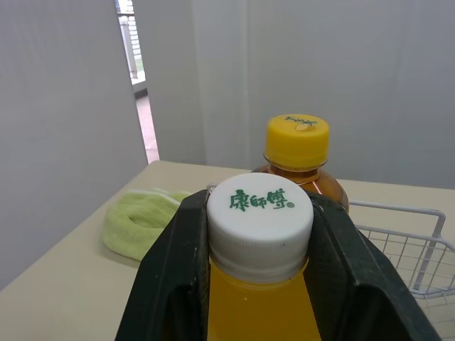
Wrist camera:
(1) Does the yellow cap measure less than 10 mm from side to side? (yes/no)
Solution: no
